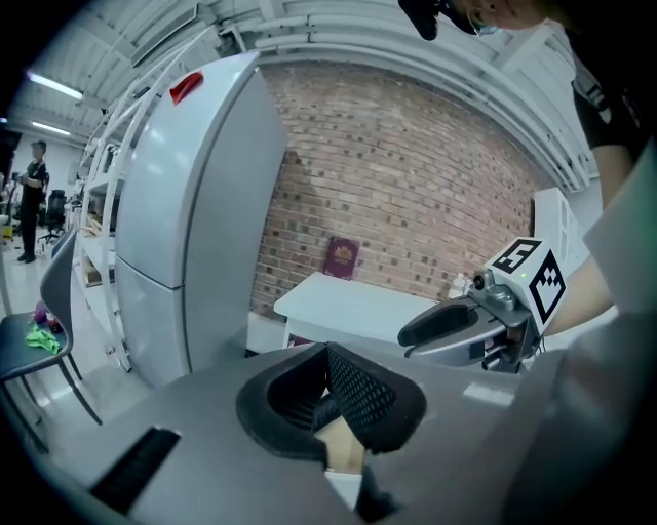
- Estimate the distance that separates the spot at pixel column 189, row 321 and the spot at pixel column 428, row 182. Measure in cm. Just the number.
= 140.8
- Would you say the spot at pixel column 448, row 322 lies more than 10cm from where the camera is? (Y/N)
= Y
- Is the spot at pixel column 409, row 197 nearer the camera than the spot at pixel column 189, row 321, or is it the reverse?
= spot at pixel column 189, row 321
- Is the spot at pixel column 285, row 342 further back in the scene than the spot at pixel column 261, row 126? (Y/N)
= N
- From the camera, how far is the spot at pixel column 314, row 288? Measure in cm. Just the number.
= 57.3
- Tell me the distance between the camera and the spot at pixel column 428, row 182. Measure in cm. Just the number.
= 83.1
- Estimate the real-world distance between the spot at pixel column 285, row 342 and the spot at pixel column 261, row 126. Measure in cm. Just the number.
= 83.2
